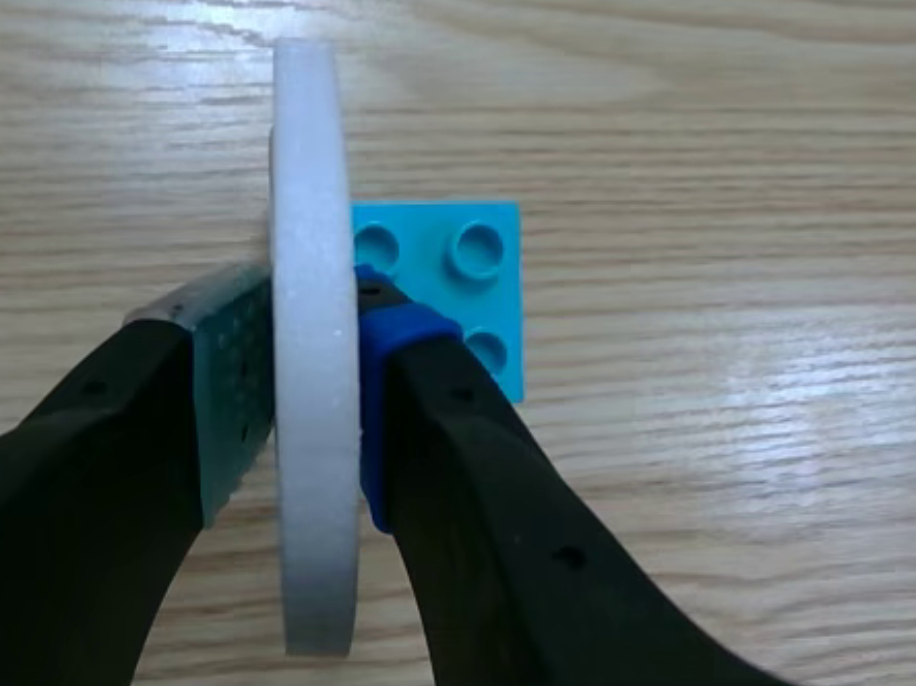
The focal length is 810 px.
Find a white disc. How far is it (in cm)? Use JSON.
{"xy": [317, 408], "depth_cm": 7.8}
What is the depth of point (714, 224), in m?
0.183
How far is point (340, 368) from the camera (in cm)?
7.8
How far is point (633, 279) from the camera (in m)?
0.177
